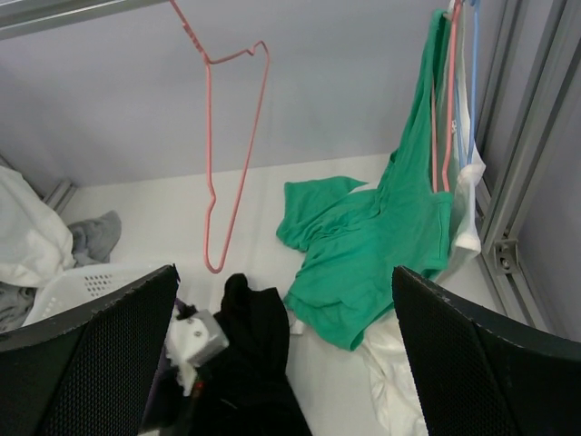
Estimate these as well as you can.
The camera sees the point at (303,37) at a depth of 26 inches.
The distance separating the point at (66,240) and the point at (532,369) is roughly 35 inches.
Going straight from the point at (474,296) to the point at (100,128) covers 35 inches.
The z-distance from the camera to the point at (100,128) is 33 inches.
